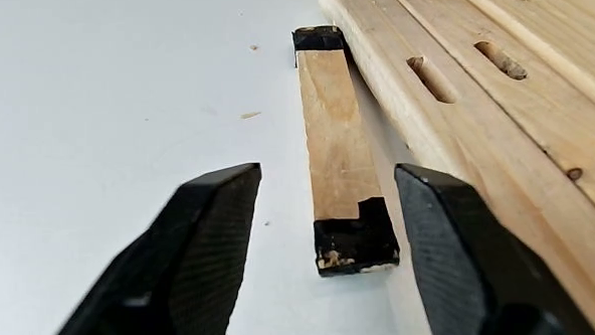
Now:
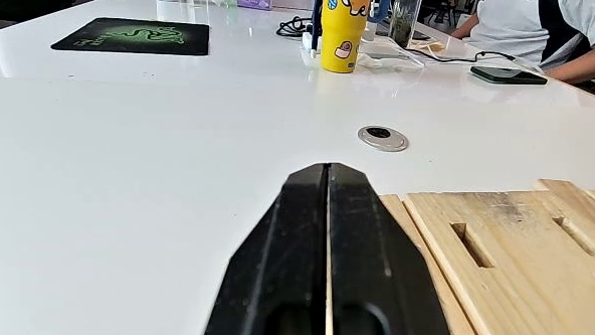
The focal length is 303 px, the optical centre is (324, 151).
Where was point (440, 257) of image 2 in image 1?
[480, 0]
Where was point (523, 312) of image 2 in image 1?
[574, 26]
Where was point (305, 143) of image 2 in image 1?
out of view
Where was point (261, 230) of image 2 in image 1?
on the gripper
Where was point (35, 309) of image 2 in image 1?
[60, 111]
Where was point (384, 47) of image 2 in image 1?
out of view
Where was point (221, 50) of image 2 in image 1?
out of view
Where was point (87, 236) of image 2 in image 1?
[87, 52]
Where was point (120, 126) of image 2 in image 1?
out of view
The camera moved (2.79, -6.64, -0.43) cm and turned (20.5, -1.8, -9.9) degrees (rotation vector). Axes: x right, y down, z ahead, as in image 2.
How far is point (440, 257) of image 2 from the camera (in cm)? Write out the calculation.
In image 1: (480, 0)
Lens distortion: small
With the camera's turn undone = (480, 0) rotated by (-20.5, 1.8, 9.9) degrees = (491, 144)
Disparity in y = 144 - 257 = -113 px
Pixels from centre = 144 - 151 = -7 px
Depth = (focal length * move down - pixels from centre * move ahead) / disparity = (303 * (-6.64) - (-7) * (-0.43)) / (-113) = (-2011.92 - 3.01) / (-113) = -2014.93 / (-113) = 17.8 cm
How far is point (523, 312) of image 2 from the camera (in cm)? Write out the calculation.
In image 1: (574, 26)
Lens distortion: small
With the camera's turn undone = (574, 26) rotated by (-20.5, 1.8, 9.9) degrees = (585, 182)
Disparity in y = 182 - 312 = -130 px
Pixels from centre = 182 - 151 = 31 px
Depth = (focal length * move down - pixels from centre * move ahead) / disparity = (303 * (-6.64) - 31 * (-0.43)) / (-130) = (-2011.92 - (-13.33)) / (-130) = -1998.59 / (-130) = 15.4 cm
